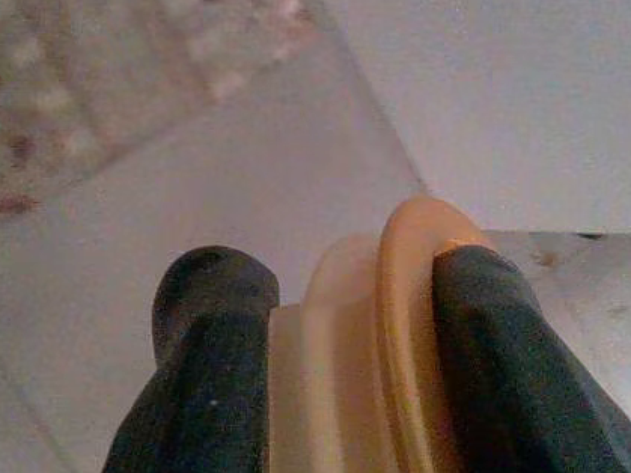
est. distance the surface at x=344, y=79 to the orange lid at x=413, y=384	0.62 meters.
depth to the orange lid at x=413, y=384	0.07 meters.
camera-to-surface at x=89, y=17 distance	0.62 meters.
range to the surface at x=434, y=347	0.07 meters.
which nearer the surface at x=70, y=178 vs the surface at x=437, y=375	The surface at x=437, y=375.
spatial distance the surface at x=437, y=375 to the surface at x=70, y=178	0.61 meters.
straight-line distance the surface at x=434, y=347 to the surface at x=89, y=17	0.64 meters.
